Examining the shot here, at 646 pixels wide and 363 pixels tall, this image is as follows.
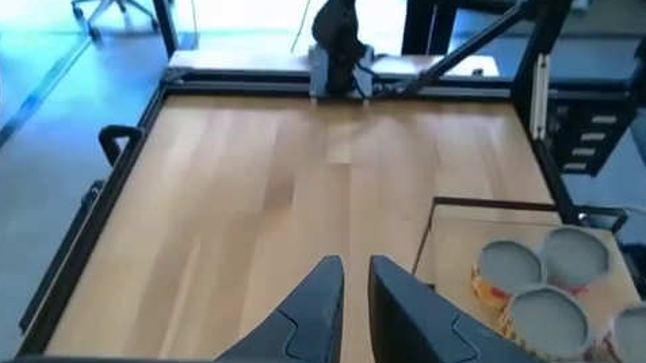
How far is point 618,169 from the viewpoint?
1.914 meters

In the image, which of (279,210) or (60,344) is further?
(279,210)

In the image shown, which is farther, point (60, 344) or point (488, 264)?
point (60, 344)

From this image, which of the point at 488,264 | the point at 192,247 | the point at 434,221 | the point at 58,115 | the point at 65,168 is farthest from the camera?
the point at 58,115

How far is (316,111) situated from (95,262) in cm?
48.2

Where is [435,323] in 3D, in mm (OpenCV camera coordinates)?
(18, 23, 69)

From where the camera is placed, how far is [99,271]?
24.20 inches

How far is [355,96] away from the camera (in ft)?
2.958

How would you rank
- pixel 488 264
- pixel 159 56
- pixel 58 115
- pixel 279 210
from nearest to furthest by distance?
pixel 488 264
pixel 279 210
pixel 58 115
pixel 159 56

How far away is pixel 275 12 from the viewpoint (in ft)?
9.651

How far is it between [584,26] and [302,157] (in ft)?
9.776

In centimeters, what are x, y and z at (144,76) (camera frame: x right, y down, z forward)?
(-102.9, -60.2, 250.9)

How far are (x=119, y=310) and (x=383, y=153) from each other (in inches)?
19.48

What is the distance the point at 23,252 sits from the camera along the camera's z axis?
5.416 ft

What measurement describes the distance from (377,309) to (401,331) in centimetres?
1.7

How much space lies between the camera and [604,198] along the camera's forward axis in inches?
70.59

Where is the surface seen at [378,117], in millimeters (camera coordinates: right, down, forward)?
(108, -125, 870)

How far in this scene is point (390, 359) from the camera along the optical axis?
8.4 centimetres

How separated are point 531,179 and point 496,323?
0.417m

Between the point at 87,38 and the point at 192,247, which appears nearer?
the point at 192,247

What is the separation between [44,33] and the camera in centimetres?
288.3

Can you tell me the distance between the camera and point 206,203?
707 millimetres

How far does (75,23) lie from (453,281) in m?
3.335
